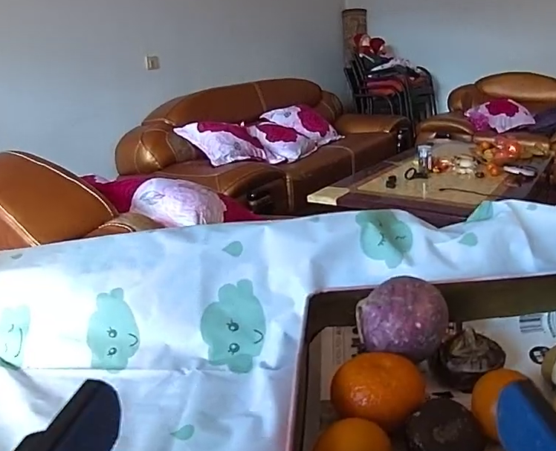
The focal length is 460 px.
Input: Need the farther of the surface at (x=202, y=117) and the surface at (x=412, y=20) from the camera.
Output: The surface at (x=412, y=20) is more distant.
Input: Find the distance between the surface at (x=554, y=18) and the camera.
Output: Looks like 3.29 metres.
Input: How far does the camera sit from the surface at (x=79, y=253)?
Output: The depth is 0.35 metres.
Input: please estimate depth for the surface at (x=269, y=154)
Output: Estimated at 2.61 metres.
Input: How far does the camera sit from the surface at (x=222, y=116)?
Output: The surface at (x=222, y=116) sits about 2.90 metres away.
